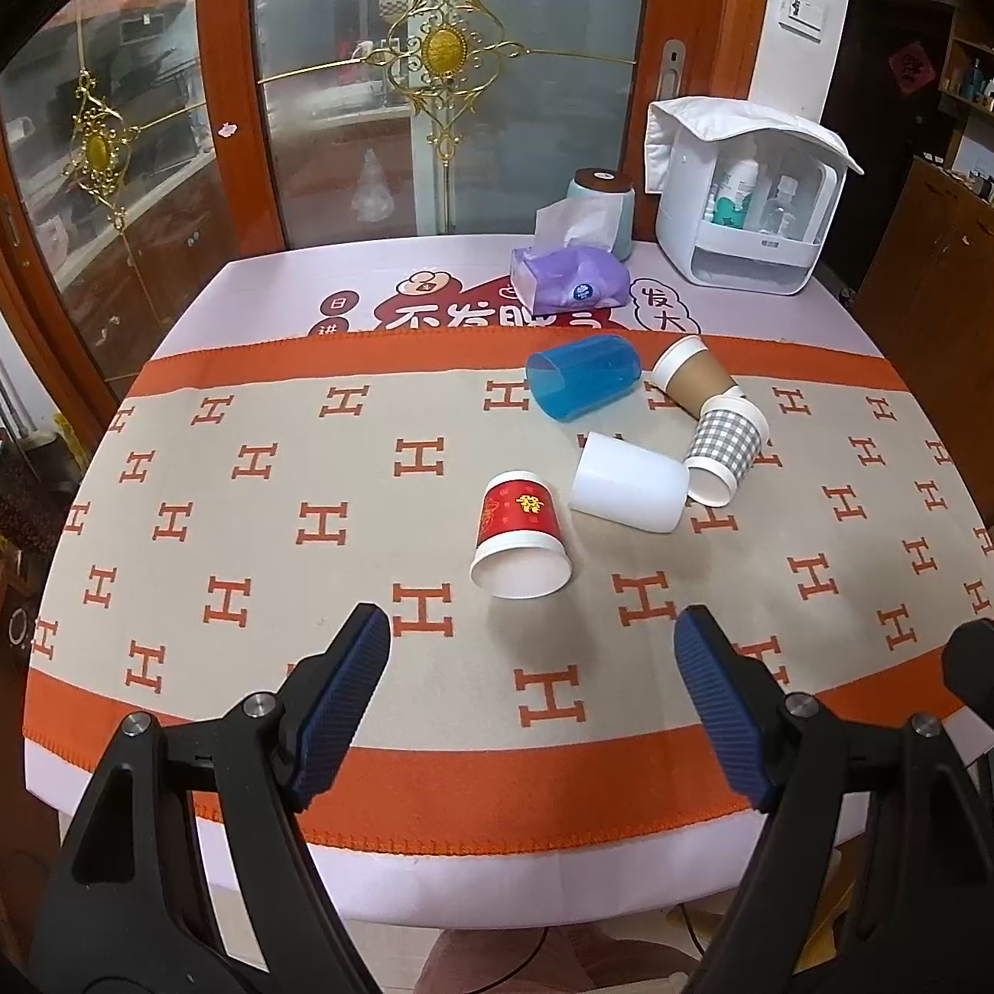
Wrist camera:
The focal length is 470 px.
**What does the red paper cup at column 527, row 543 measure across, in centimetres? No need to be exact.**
6 centimetres

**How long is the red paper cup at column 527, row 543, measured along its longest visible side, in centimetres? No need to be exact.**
10 centimetres

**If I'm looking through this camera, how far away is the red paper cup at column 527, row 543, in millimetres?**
317 millimetres

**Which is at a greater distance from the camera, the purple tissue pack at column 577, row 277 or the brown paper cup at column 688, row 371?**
the purple tissue pack

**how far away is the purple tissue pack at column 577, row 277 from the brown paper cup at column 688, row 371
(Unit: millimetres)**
209 millimetres

